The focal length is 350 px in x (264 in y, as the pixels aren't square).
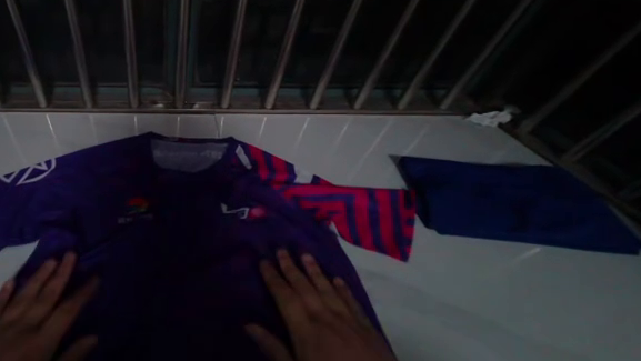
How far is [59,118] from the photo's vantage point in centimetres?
65.2

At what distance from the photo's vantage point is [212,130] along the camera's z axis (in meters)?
0.81

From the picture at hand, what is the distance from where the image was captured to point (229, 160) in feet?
2.13

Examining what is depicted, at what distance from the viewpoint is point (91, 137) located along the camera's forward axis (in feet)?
2.40

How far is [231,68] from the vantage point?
0.64 meters

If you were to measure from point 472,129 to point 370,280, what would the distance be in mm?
576

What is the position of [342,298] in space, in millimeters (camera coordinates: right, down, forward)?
(12, 162, 497)

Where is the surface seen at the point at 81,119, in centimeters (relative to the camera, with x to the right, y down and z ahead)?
(-51.6, -14.4, 67.2)

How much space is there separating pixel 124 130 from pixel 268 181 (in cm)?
39.9

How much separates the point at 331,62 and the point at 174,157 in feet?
1.31

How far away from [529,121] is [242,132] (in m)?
0.60

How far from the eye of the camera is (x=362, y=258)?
595 millimetres

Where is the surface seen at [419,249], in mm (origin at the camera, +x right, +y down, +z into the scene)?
(120, 113, 638)

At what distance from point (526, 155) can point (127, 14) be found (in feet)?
2.91

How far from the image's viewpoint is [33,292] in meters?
0.37

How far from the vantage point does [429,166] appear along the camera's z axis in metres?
0.72

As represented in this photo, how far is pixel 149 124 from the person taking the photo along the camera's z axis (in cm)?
74.9
